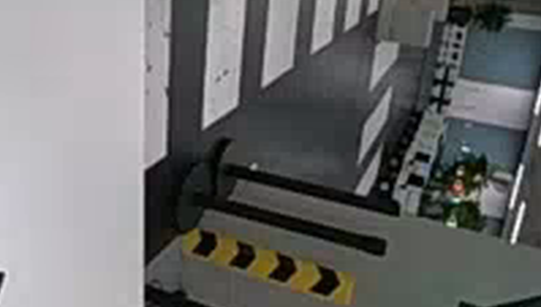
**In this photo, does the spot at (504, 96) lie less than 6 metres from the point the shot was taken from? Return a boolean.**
false

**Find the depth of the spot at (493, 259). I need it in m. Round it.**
2.9

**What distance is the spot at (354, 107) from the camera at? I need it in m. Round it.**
6.2

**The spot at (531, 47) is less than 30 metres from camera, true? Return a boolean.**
true

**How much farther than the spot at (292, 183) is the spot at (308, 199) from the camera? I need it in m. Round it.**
0.5

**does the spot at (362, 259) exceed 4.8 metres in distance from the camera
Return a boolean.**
false

